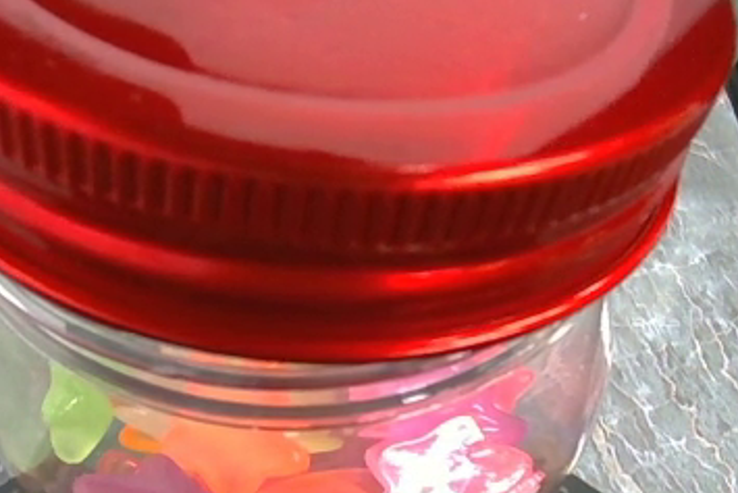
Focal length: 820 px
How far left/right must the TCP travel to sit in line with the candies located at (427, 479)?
Just about 0.012 m to the right.
